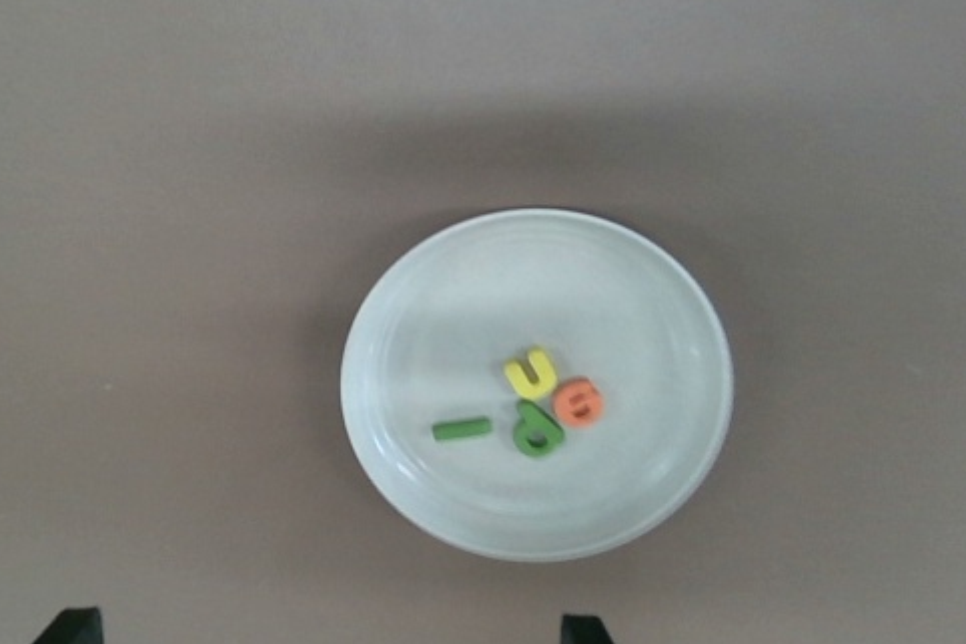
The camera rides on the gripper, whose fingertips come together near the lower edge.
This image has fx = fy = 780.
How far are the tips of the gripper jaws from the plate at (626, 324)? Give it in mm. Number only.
281
